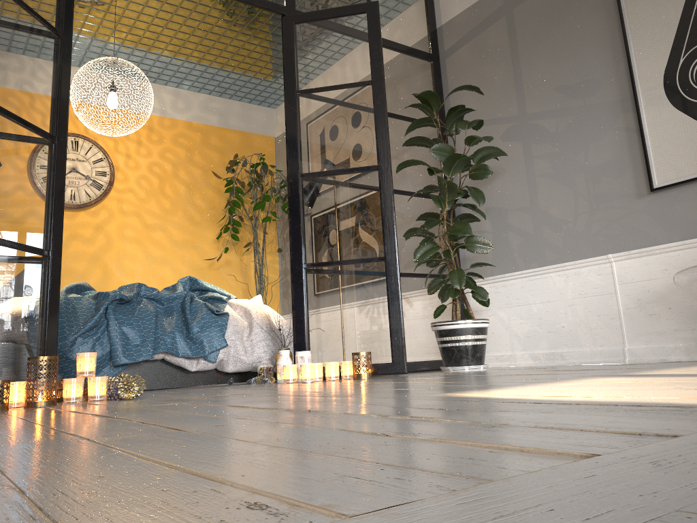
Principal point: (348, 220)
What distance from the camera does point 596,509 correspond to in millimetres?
408

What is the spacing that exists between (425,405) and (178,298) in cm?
268

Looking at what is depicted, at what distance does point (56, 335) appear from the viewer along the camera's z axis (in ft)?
9.01

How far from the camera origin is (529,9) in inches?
159

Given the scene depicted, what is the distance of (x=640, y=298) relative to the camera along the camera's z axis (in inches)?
128

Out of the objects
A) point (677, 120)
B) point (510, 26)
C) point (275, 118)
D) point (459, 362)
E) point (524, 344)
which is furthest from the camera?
point (275, 118)

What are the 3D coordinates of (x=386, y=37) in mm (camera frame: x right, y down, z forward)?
(284, -1354, 4454)

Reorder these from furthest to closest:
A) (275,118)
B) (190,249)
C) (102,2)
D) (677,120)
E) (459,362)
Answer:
1. (275,118)
2. (190,249)
3. (102,2)
4. (459,362)
5. (677,120)

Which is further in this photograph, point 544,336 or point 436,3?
point 436,3

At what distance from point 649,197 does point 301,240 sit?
196cm

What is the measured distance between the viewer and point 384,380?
2887 mm

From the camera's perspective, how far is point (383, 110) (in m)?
3.66

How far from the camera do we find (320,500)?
48 cm

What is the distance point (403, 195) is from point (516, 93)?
1022 mm

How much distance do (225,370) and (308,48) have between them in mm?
2073

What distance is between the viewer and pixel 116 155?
5787 mm

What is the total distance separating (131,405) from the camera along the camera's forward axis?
6.71 feet

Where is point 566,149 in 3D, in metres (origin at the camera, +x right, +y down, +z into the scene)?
(1.34, -0.44, 3.71)

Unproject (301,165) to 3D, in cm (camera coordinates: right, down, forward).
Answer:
(-29, -34, 370)

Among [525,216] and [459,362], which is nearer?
[459,362]

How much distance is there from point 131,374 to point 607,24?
3417 mm

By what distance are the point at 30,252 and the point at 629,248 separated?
3026 millimetres
